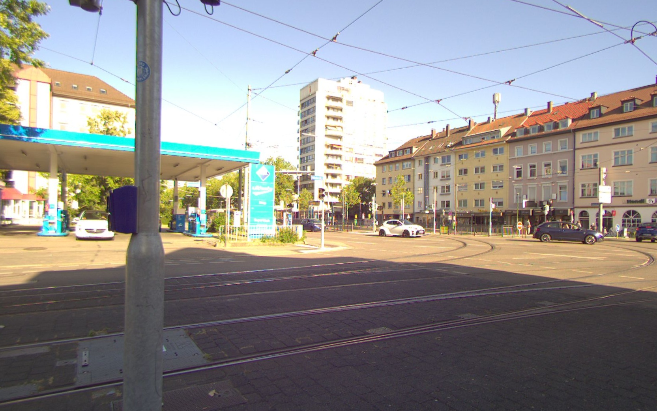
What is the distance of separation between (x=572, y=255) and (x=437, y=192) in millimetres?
63326

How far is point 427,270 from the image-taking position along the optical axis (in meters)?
9.96

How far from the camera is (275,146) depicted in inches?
1305

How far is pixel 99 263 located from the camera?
37.2 ft

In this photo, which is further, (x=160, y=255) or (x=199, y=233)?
(x=199, y=233)

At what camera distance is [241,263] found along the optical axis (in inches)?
426

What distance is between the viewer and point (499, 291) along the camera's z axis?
7286 mm

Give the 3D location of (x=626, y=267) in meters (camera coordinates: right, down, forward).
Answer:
(8.62, 1.73, 11.52)

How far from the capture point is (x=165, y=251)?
1461 cm

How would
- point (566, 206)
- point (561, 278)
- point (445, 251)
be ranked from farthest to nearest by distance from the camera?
point (566, 206), point (445, 251), point (561, 278)

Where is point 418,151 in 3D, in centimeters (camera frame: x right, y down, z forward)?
(1830, -1055, 8085)

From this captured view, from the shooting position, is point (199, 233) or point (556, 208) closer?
point (199, 233)

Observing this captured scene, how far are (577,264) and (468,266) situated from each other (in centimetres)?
376

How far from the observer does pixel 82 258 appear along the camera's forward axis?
40.8ft

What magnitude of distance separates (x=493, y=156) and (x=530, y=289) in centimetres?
6430

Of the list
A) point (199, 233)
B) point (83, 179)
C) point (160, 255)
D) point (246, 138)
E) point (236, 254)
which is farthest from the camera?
point (83, 179)

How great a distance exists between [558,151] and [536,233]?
3776 cm

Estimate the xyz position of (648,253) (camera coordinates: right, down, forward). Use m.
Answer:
(13.42, 1.95, 16.78)

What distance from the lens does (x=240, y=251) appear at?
15.4m

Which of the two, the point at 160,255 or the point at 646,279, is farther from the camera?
the point at 160,255

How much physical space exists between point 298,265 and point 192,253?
19.1 feet

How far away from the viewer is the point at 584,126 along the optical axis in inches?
2172

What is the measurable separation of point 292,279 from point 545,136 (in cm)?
6225
